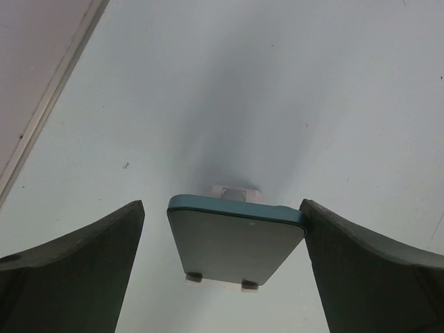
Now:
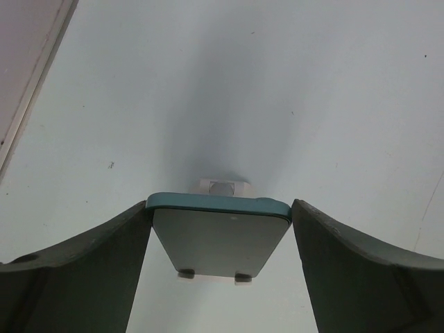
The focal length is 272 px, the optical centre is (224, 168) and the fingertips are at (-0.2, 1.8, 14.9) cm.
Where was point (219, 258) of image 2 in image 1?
[230, 263]
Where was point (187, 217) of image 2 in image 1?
[205, 220]
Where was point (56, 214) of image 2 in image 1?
[68, 210]
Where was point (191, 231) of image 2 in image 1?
[207, 234]
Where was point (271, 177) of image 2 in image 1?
[282, 186]
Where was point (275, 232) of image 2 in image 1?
[289, 240]
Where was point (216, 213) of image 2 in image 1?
[235, 218]
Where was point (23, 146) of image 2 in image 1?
[41, 141]
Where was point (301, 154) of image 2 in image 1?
[312, 164]
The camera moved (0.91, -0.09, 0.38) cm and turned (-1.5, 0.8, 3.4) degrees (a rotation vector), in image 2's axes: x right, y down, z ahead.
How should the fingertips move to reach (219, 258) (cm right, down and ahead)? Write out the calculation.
Same point in image 1: (230, 263)
Lens distortion: small
Corrected for the turn = (230, 263) rotated by (1.5, -0.8, -3.4) degrees = (232, 255)
Disparity in x = 232 - 219 = 13 px
Pixels from centre = 232 - 224 = 8 px
Depth = (focal length * move right - pixels from centre * move ahead) / disparity = (272 * 0.91 - 8 * 0.38) / 13 = (247.52 - 3.04) / 13 = 244.48 / 13 = 18.8 cm
Right of the camera = (x - centre x) * depth / focal length = (219 - 224) * 18.8 / 272 = -0.3 cm
Down from the camera = (y - centre y) * depth / focal length = (258 - 168) * 18.8 / 272 = 6.2 cm
From the fingertips = (right, down, depth) - fingertips = (-0.3, 6.2, 18.8) - (-0.2, 1.8, 14.9) = (-0.1, 4.4, 3.9) cm
Is that point where the fingertips would close? no
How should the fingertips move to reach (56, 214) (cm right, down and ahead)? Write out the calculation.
Same point in image 1: (68, 210)
Lens distortion: small
Corrected for the turn = (68, 210) rotated by (1.5, -0.8, -3.4) degrees = (66, 212)
Disparity in x = 66 - 56 = 10 px
Pixels from centre = 66 - 224 = -158 px
Depth = (focal length * move right - pixels from centre * move ahead) / disparity = (272 * 0.91 - (-158) * 0.38) / 10 = (247.52 - (-60.04)) / 10 = 307.56 / 10 = 30.8 cm
Right of the camera: about -19.2 cm
Down from the camera: about 5.3 cm
From the fingertips = (right, down, depth) - fingertips = (-19.2, 5.3, 30.8) - (-0.2, 1.8, 14.9) = (-19.0, 3.5, 15.9) cm
Is that point where the fingertips would close? no
